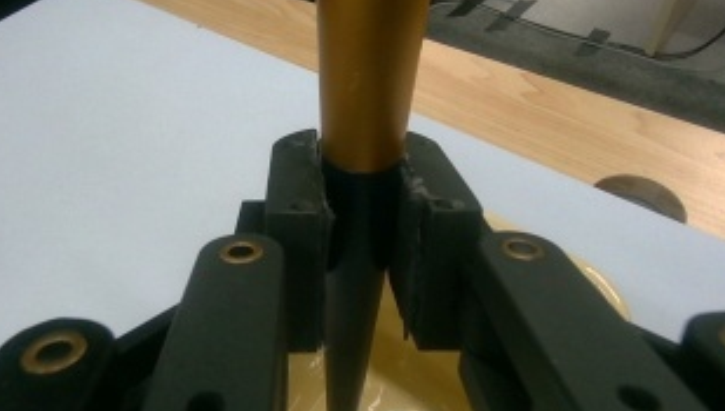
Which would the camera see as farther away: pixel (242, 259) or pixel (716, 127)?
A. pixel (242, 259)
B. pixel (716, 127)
B.
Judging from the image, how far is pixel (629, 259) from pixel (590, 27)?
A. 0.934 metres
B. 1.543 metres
B.
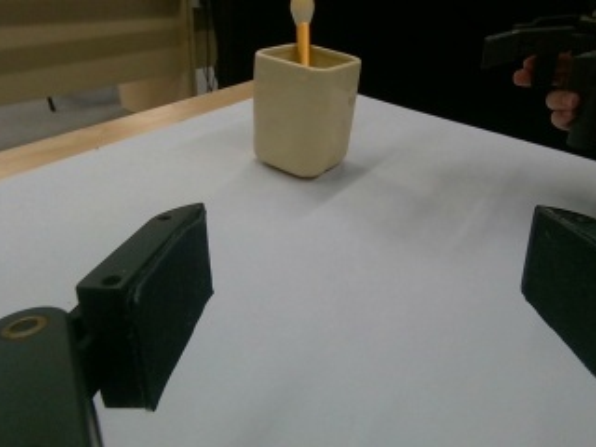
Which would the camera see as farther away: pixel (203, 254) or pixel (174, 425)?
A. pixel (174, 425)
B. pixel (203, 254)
A.
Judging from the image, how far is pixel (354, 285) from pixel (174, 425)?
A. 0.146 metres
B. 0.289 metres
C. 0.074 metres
A.
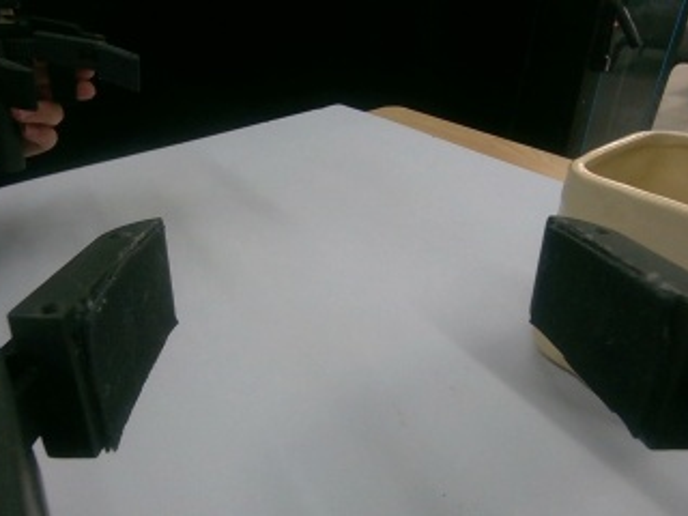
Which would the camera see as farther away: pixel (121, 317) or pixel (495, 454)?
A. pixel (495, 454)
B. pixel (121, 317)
A.
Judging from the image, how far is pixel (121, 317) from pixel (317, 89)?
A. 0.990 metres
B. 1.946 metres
A.
